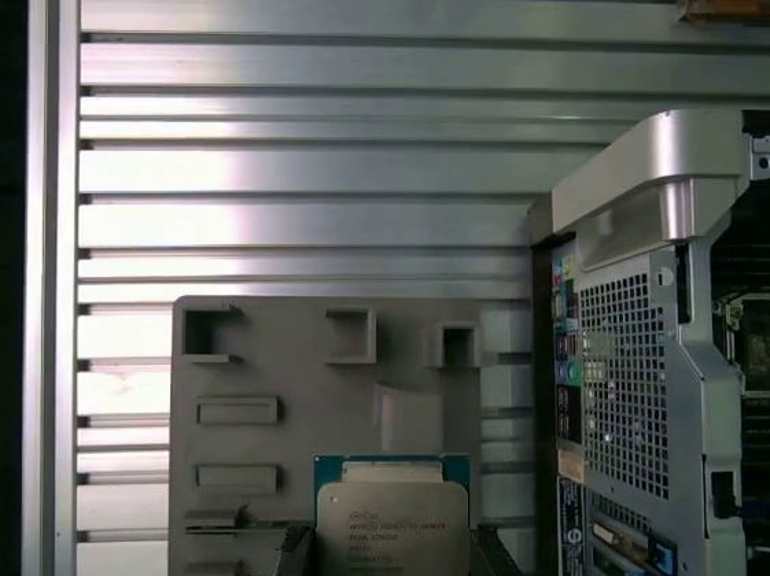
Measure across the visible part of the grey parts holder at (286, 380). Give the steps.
Actual size ≈ 21.8 cm
Edges: (171, 444), (480, 448)
Size in pixels = √((480 - 171)² + (448 - 444)²) = 309 px
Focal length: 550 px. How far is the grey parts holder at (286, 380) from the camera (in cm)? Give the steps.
Distance = focal length × actual size / size in pixels = 550 × 21.8 / 309 = 38.8 cm
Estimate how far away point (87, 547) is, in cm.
37.7
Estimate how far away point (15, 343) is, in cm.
118.4
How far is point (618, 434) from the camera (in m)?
0.303
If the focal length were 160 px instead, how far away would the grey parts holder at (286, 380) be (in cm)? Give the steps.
Distance = focal length × actual size / size in pixels = 160 × 21.8 / 309 = 11.3 cm
